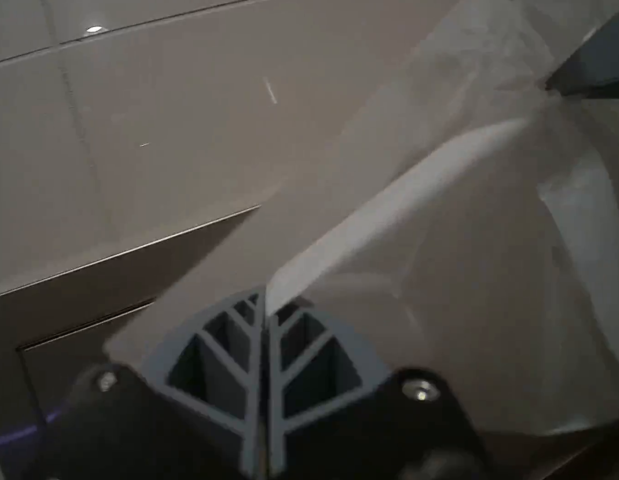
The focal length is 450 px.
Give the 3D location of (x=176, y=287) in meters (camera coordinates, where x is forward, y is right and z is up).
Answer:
(0.207, -0.061, -0.024)

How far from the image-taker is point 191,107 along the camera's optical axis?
226 mm

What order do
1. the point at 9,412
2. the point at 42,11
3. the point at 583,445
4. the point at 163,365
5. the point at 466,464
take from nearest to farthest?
the point at 466,464
the point at 163,365
the point at 9,412
the point at 42,11
the point at 583,445

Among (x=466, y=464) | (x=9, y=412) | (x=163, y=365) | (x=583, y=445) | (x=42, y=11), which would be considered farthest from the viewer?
(x=583, y=445)

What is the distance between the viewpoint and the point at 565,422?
0.822 feet

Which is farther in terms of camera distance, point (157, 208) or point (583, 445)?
point (583, 445)

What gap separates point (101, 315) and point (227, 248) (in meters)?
0.066

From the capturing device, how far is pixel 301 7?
253 millimetres

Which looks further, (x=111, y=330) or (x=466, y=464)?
(x=111, y=330)

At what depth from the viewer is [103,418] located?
0.237 ft

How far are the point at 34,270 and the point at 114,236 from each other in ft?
0.133

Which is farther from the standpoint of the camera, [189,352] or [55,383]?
[55,383]

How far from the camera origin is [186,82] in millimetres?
227

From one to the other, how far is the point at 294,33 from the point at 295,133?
64 mm

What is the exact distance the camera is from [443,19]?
279 mm

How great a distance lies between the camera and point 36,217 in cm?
19.8

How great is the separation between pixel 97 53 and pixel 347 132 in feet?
0.479

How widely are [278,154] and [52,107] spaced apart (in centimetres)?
12.2

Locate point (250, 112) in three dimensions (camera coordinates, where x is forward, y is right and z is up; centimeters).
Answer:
(23.5, -3.1, 6.8)

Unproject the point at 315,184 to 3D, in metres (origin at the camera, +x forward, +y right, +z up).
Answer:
(0.236, 0.005, 0.028)

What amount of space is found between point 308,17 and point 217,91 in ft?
0.252

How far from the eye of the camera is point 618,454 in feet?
0.869

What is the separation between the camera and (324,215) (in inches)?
9.02
